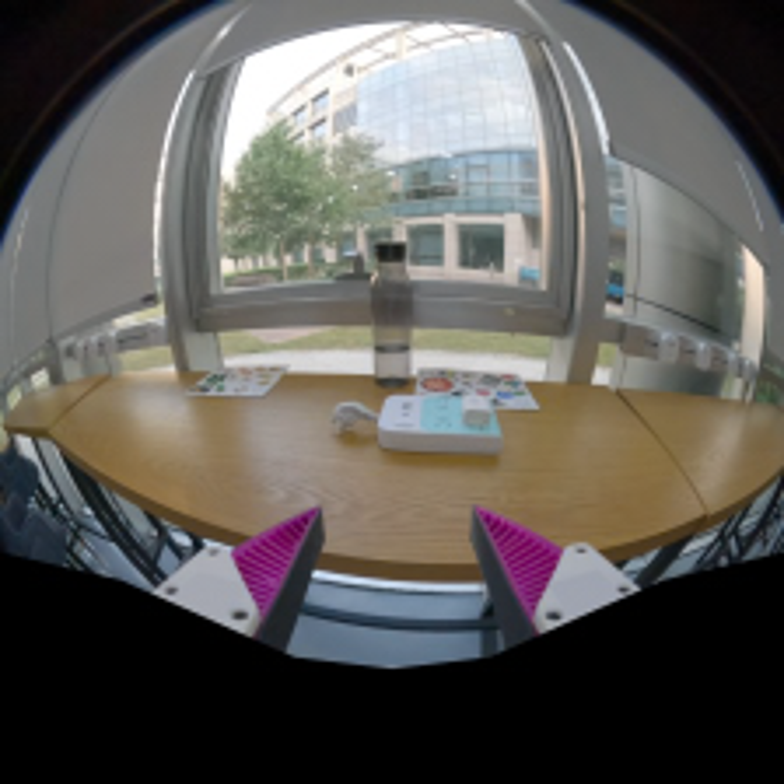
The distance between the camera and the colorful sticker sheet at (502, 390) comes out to 533 millimeters.
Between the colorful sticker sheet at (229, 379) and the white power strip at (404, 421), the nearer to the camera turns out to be the white power strip.
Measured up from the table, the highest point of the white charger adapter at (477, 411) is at 53 millimeters.
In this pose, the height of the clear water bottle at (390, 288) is 241 millimeters.
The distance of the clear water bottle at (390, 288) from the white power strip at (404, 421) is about 222 millimeters.
